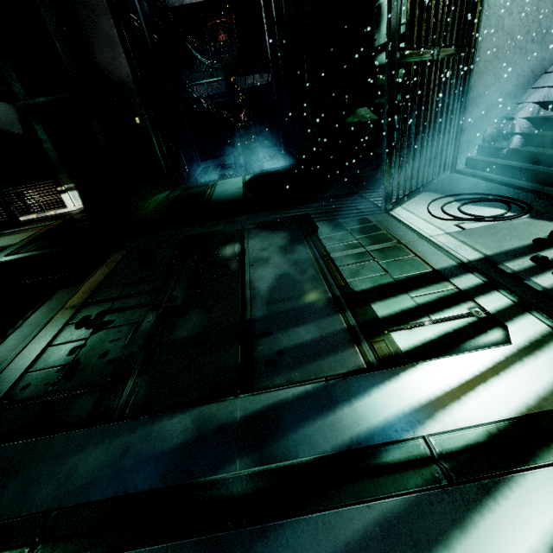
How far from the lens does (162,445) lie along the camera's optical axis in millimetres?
1314

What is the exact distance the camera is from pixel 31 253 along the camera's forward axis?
4.30 metres

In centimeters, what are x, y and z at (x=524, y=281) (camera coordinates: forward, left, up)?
(188, -168, -3)

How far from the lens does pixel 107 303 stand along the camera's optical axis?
8.41 feet

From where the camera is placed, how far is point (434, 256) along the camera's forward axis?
91.8 inches

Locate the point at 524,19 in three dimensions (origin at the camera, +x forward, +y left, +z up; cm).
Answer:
(338, -304, 315)

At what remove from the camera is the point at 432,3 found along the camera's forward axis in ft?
8.73

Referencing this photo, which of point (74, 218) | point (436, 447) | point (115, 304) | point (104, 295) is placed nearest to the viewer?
point (436, 447)

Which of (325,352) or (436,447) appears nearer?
(436,447)

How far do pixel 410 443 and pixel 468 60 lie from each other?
4604 mm

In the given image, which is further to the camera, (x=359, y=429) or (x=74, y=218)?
(x=74, y=218)

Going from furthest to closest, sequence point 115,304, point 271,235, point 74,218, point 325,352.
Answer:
point 74,218 > point 271,235 > point 115,304 > point 325,352

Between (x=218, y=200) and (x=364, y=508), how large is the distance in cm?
492

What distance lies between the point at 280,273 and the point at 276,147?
9.05 metres

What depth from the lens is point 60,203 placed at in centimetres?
720

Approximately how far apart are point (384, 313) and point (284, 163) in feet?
23.4

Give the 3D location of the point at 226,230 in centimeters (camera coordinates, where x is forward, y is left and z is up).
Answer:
(370, 66, 62)

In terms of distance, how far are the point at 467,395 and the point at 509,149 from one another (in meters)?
3.84

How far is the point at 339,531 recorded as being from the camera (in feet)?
3.11

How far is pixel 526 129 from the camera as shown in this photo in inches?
140

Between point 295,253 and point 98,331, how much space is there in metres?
1.83

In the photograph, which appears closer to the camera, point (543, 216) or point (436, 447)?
point (436, 447)

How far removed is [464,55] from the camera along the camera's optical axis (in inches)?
138
